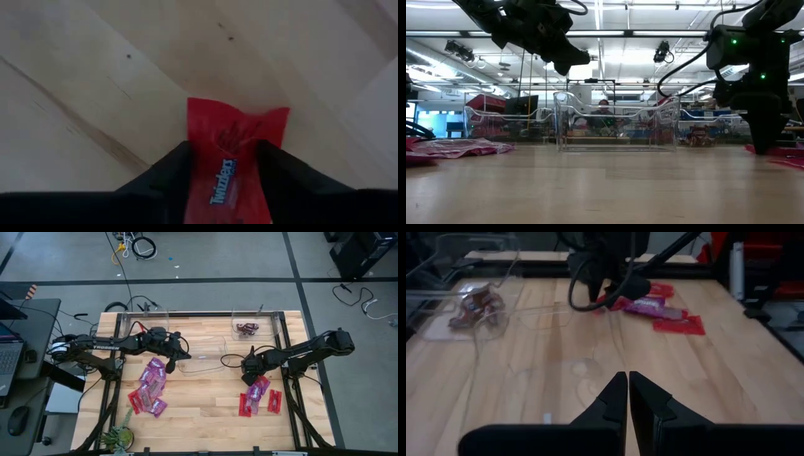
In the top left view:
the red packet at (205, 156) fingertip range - 1.3 centimeters
